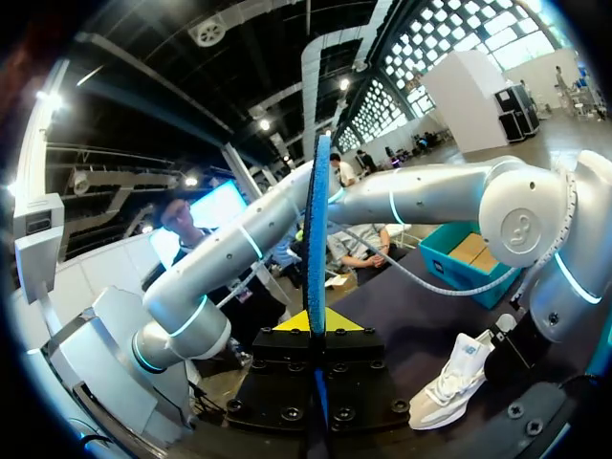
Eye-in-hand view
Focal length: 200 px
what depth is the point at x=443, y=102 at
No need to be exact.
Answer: 4.03 meters
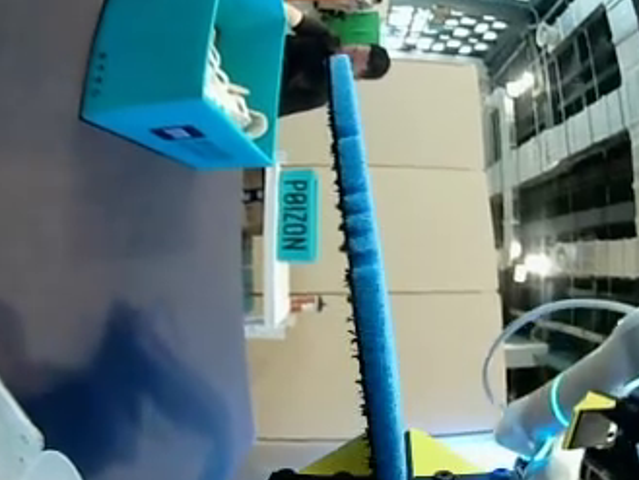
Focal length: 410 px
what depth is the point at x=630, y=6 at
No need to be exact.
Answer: 3.95 meters
